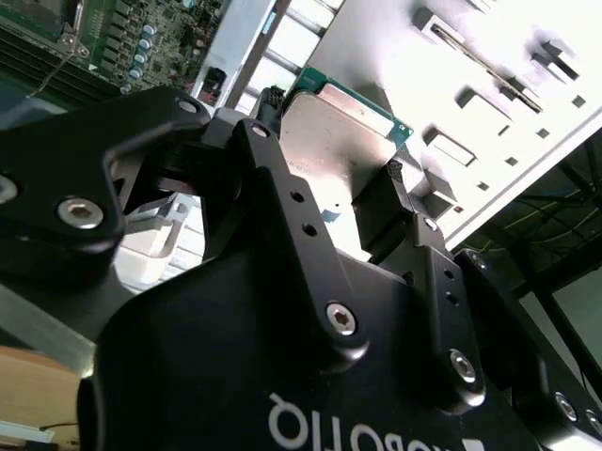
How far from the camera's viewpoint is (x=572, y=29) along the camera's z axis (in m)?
0.306

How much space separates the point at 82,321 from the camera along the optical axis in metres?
0.060

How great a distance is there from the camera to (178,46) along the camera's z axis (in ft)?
1.045

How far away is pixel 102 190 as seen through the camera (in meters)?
0.069

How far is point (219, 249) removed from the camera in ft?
0.335

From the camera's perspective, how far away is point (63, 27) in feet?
1.004

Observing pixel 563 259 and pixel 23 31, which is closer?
pixel 23 31

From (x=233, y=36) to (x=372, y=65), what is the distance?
12.4cm

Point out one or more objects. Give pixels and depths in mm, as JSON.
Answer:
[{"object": "cpu", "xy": [342, 136], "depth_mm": 145}]

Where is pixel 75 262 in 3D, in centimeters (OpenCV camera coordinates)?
(-3.6, 0.6, 6.0)

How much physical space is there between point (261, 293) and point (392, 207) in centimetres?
7.6

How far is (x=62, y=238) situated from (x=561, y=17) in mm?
387

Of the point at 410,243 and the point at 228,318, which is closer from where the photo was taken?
the point at 228,318

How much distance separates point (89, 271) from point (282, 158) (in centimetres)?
5.8

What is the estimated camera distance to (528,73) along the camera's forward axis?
0.337 metres

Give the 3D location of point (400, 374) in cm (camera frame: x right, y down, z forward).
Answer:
(2.1, 3.1, 7.6)

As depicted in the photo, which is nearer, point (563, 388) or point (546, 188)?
point (563, 388)

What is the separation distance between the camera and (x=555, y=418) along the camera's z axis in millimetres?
87
